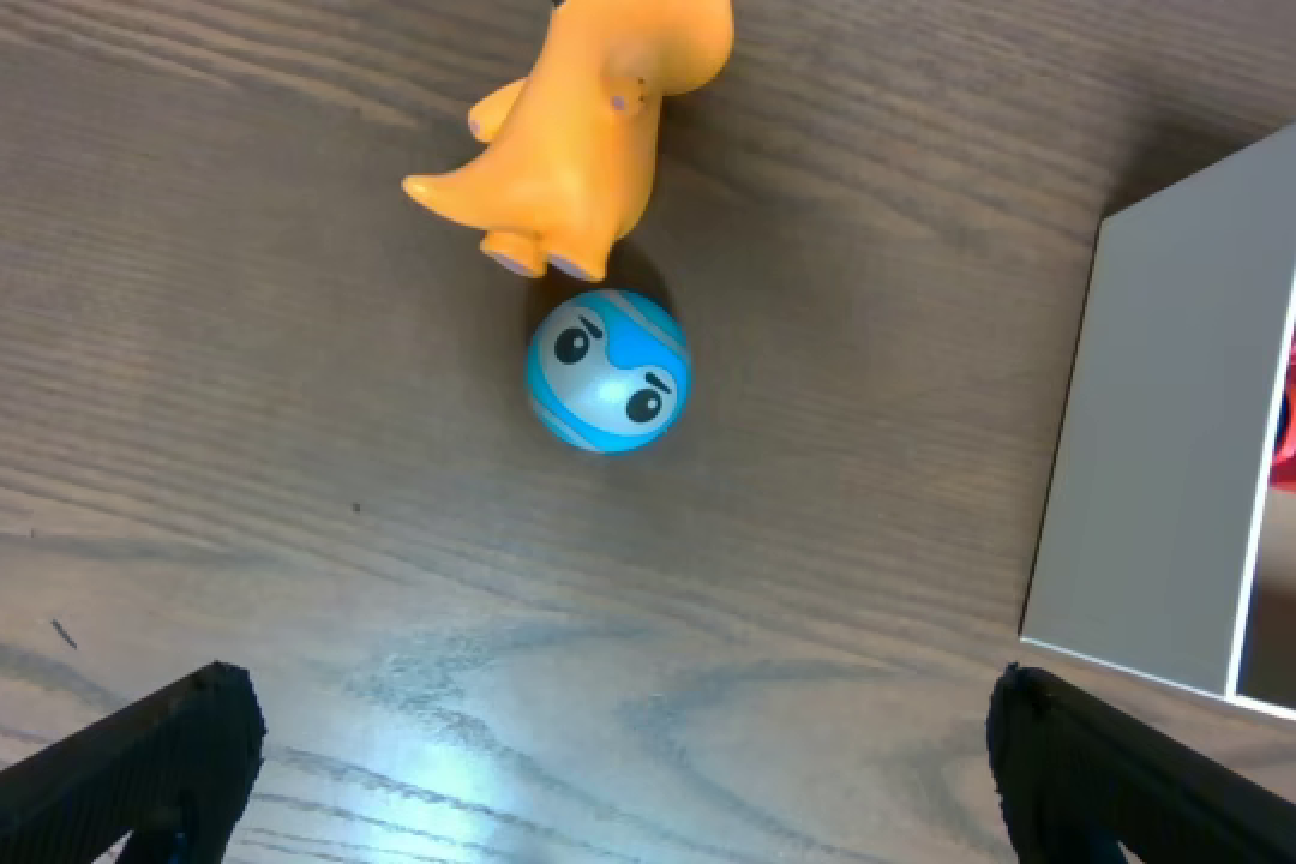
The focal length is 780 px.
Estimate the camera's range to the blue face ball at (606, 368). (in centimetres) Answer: approx. 25.4 centimetres
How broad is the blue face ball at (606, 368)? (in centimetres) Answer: approx. 5.5 centimetres
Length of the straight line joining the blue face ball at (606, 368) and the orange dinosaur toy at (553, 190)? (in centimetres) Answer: approx. 6.3 centimetres
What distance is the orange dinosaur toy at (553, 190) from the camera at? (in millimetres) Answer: approx. 261 millimetres
